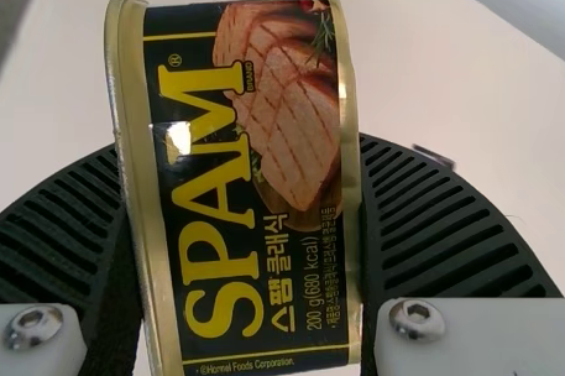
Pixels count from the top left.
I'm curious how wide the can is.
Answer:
Around 1.8 inches.
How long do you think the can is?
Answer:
Around 3.1 inches.
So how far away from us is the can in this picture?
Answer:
Around 3.8 inches.
